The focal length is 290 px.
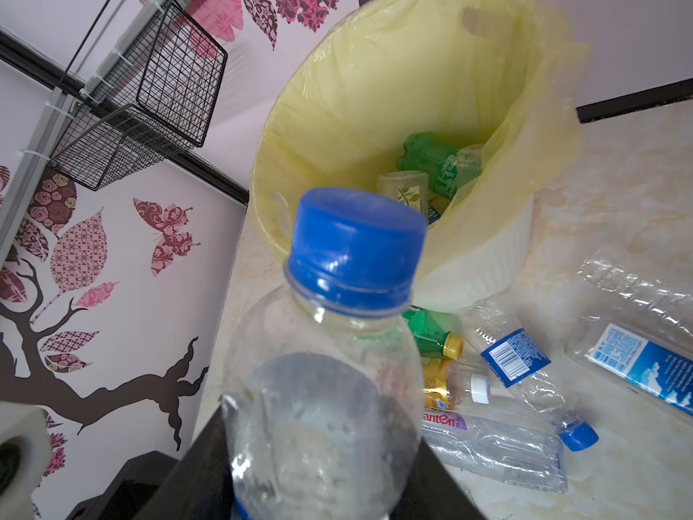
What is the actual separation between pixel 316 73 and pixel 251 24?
6.52 inches

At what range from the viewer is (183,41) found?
0.374 metres

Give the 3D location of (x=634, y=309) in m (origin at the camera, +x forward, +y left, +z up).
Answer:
(0.372, -0.313, -0.049)

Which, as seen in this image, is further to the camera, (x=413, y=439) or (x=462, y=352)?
(x=462, y=352)

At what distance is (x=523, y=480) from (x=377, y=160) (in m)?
0.413

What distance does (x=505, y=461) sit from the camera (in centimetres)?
37.9

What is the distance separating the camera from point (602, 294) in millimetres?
388

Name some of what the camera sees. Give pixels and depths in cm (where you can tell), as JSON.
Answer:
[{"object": "black wire basket", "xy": [157, 99]}, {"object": "clear plastic bottle", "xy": [331, 360]}, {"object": "green bottle", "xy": [429, 163], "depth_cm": 40.6}, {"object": "bin", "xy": [354, 112], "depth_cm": 38.8}]

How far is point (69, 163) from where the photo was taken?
1.587 feet

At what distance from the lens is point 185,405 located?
0.713 metres

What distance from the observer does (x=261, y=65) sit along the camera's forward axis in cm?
45.9

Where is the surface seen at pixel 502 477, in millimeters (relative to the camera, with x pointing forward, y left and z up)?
(375, -176, -234)

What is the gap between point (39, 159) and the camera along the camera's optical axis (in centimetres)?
44.3

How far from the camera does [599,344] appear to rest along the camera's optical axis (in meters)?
0.337

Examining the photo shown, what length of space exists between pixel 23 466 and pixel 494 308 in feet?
1.407

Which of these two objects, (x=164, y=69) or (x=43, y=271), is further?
(x=43, y=271)

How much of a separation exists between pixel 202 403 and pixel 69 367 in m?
0.281

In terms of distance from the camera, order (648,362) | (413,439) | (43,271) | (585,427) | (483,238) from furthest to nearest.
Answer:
(43,271) → (585,427) → (648,362) → (483,238) → (413,439)
